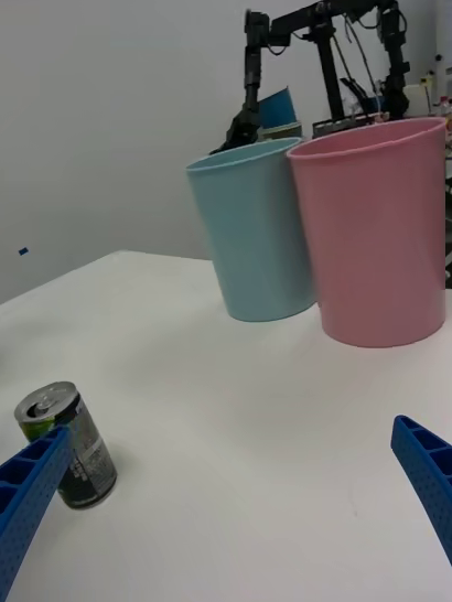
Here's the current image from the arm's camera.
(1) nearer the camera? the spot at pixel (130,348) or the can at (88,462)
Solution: can at (88,462)
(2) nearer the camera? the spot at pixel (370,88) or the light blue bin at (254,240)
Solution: light blue bin at (254,240)
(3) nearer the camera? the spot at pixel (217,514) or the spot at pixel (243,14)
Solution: spot at pixel (217,514)
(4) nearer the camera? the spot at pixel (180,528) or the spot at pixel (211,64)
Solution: spot at pixel (180,528)
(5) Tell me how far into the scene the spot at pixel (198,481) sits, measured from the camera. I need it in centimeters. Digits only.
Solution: 37.5
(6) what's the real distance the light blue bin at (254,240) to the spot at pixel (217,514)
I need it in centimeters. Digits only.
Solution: 33.4
